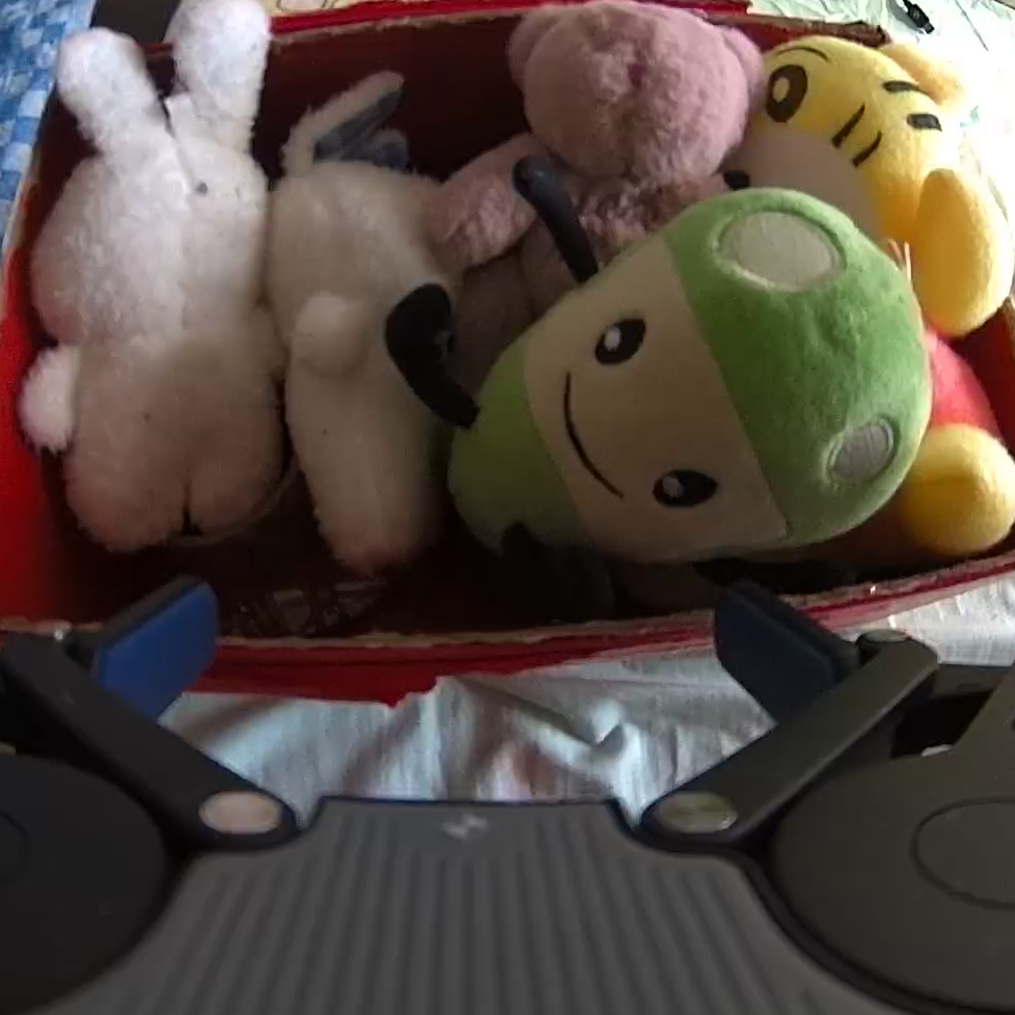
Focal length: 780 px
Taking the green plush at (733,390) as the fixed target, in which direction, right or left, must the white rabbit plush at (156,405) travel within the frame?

right

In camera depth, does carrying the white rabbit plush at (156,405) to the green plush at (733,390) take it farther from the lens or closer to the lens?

closer

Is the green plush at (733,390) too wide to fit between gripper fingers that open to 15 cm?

No

